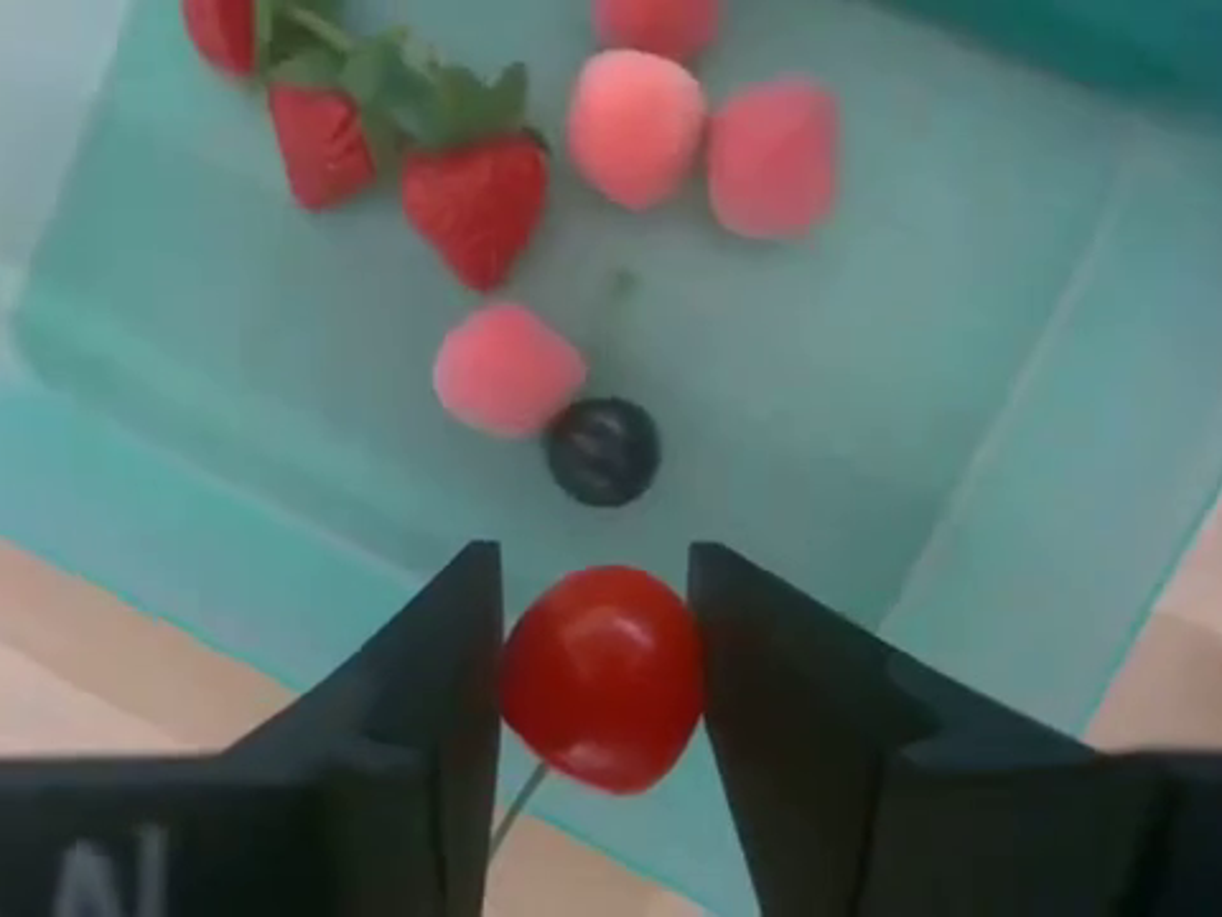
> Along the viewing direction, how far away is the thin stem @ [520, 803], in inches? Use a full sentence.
Looking through the camera, the thin stem @ [520, 803] is about 8.3 in away.
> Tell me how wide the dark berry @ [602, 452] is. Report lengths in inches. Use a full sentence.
The true width of the dark berry @ [602, 452] is 1.0 in.
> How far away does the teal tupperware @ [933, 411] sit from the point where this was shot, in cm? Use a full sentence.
Relative to the camera, the teal tupperware @ [933, 411] sits at a depth of 19.4 cm.
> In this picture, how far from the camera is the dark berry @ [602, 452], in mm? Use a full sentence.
The estimated depth of the dark berry @ [602, 452] from the camera is 185 mm.
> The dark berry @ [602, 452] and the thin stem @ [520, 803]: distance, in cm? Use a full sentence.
The distance of the dark berry @ [602, 452] from the thin stem @ [520, 803] is about 9.5 cm.
